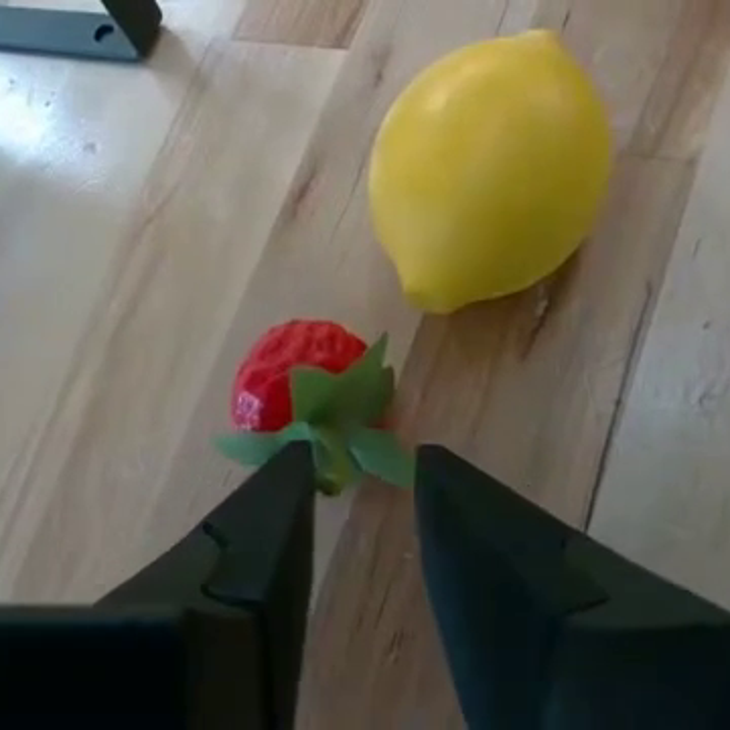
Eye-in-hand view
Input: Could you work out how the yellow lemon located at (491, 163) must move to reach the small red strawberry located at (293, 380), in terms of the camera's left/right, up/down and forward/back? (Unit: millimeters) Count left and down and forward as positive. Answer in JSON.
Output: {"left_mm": 35, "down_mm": 38, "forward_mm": -4}
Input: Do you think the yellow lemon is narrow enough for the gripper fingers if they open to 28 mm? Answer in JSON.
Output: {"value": false}
